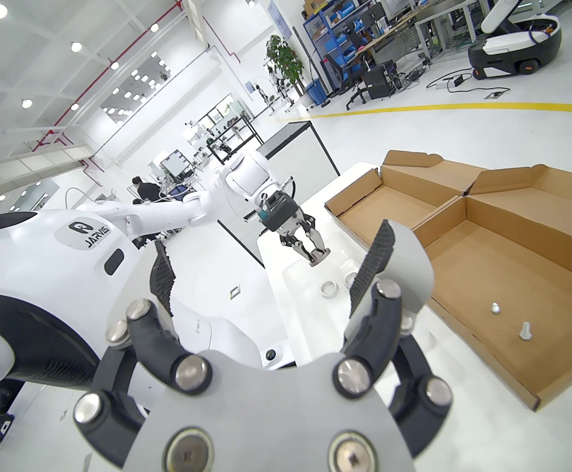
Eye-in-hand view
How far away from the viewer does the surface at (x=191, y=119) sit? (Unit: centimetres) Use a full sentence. Relative to the camera, the surface at (x=191, y=119) sits at a depth of 559.9cm.
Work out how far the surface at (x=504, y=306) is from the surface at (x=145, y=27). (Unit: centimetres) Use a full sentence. As the crow flies, the surface at (x=504, y=306) to the surface at (x=145, y=27) is 689.1cm.
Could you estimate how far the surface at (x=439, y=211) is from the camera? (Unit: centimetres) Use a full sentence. The distance from the camera to the surface at (x=439, y=211) is 45.0cm.
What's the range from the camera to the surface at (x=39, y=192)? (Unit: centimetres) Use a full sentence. The distance between the lens and the surface at (x=39, y=192) is 502.4cm.
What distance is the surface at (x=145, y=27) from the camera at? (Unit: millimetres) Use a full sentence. In camera coordinates, the surface at (x=145, y=27) has a depth of 4404mm.
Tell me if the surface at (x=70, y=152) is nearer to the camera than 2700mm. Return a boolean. false
